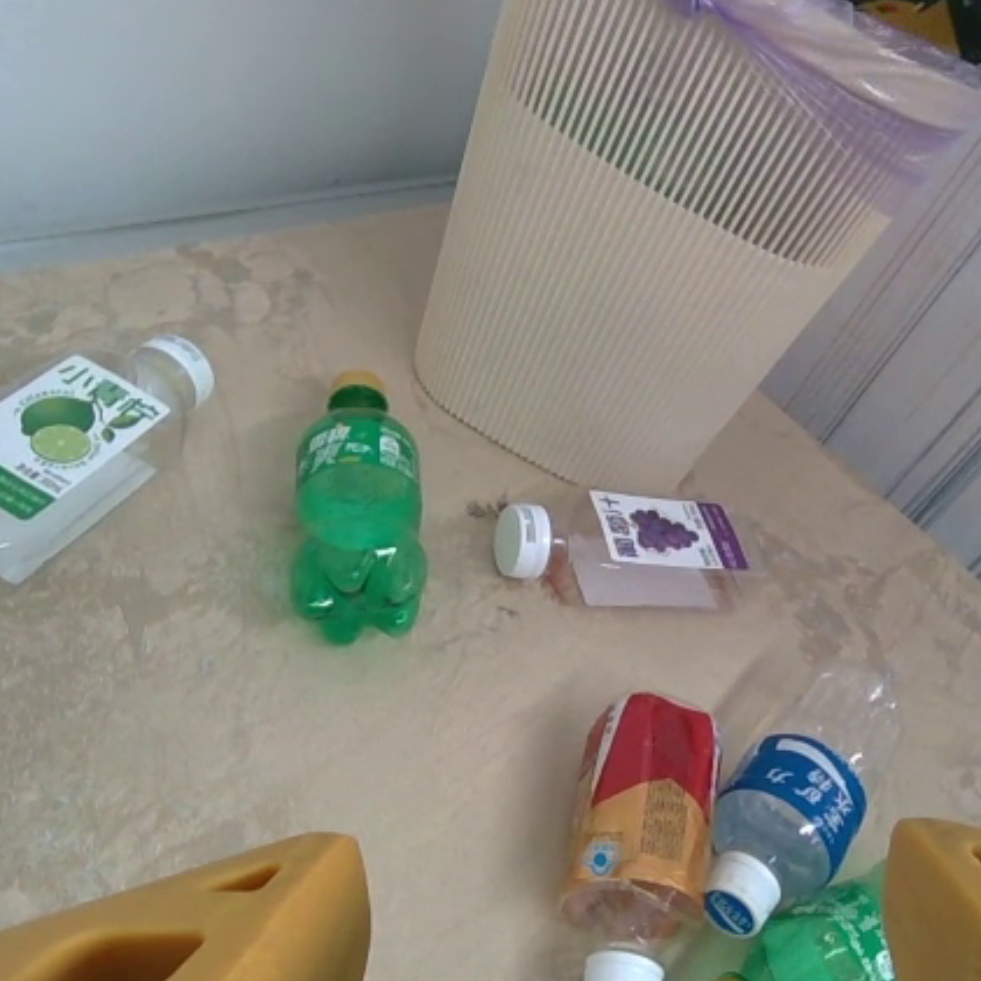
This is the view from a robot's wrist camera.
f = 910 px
**To push the red-labelled bottle seen at x=648, y=819 away from the green bottle seen at x=357, y=504, should I put my hand on the right or left side of the red-labelled bottle seen at x=648, y=819, as seen from the camera?**
left

**If the image were flipped top-to-bottom, would the red-labelled bottle seen at x=648, y=819 lie to the right or left of the green bottle seen at x=357, y=504?**
right

**Suppose two copies of the bin seen at x=669, y=213 slid sideways at the same speed in opposite directions. Which way, left or right, is the one that exits the photo last going?**
left

**If you pan a magnifier downward starting at the photo's top edge, which of the red-labelled bottle seen at x=648, y=819 or the green bottle seen at x=357, y=504 does it pass over first?**
the green bottle

